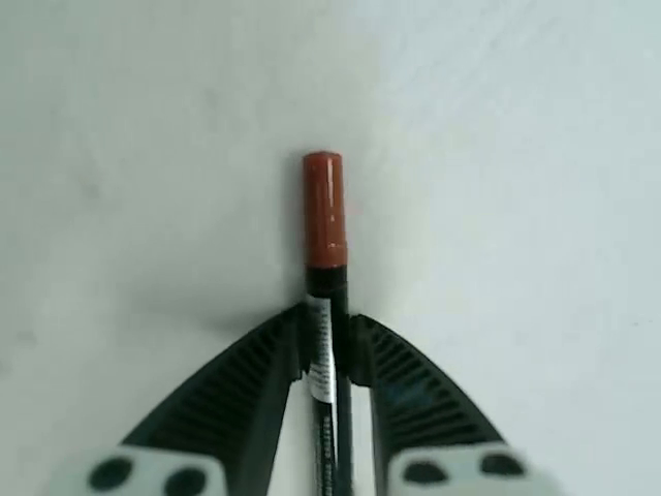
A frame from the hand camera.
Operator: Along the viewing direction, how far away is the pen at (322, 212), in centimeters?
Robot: roughly 13.1 centimeters
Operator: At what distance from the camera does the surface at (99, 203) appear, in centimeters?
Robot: roughly 13.7 centimeters
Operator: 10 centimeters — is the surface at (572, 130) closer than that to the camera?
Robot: no
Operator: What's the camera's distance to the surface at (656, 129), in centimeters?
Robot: roughly 15.2 centimeters
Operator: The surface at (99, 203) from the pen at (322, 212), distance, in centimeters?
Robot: roughly 6.5 centimeters
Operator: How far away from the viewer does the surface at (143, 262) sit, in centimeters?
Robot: roughly 14.4 centimeters
